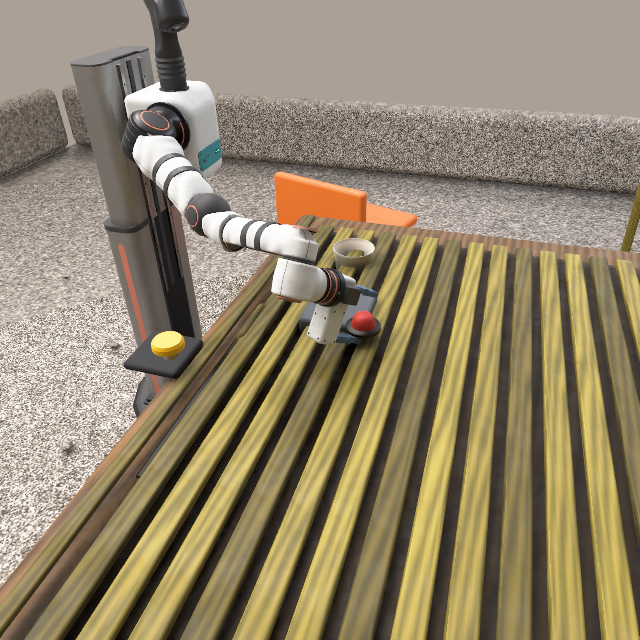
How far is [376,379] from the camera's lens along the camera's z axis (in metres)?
1.006

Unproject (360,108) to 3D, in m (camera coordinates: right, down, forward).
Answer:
(0.288, -1.502, 3.908)

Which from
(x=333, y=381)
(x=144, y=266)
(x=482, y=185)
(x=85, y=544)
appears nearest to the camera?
(x=85, y=544)

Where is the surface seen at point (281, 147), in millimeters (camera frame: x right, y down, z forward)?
(-296, -1327, 4233)

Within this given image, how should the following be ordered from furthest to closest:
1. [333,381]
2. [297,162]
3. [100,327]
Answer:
[297,162]
[100,327]
[333,381]

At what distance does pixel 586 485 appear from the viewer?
32.14 inches

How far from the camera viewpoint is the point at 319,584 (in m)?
0.690

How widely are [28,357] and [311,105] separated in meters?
2.647

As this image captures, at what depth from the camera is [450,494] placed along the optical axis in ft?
2.706

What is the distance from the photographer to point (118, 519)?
2.536ft

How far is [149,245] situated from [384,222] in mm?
1424

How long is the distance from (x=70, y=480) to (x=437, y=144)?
3.161m

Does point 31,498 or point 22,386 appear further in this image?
point 22,386

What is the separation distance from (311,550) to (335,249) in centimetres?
80.5

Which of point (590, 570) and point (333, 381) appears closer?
point (590, 570)

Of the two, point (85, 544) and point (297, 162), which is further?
point (297, 162)

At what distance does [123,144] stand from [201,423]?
64.0cm

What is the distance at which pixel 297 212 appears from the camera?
2526 millimetres

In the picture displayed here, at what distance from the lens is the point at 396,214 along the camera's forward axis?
8.944 feet

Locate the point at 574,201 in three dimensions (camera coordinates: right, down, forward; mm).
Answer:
(1689, -786, 3652)

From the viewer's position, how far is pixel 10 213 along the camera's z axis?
367.6cm

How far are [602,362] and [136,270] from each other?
114.4cm

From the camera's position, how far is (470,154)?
383.7cm
